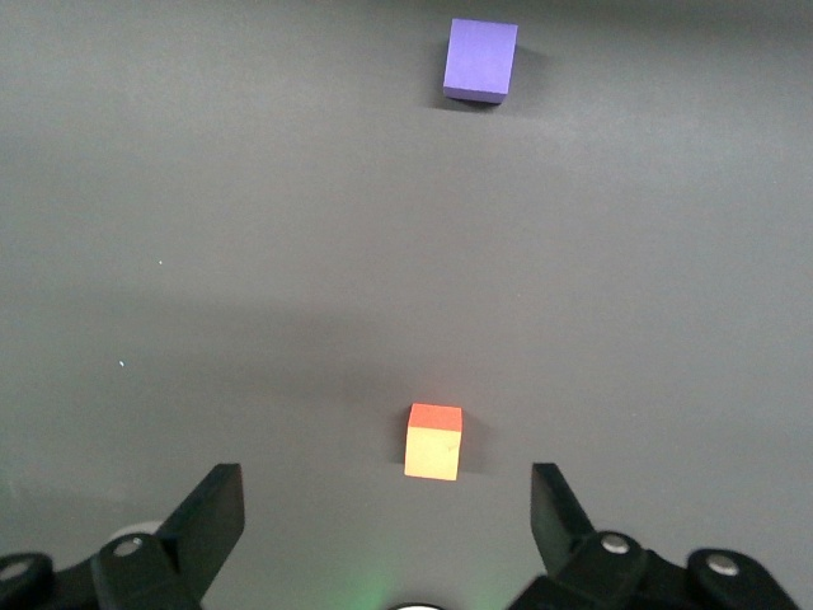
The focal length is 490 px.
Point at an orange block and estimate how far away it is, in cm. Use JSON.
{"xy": [432, 442], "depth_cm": 55.4}
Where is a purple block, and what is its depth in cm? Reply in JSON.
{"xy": [482, 60], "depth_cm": 46.1}
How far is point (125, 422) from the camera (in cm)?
65.0
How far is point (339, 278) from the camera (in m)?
0.580
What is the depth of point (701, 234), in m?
0.533
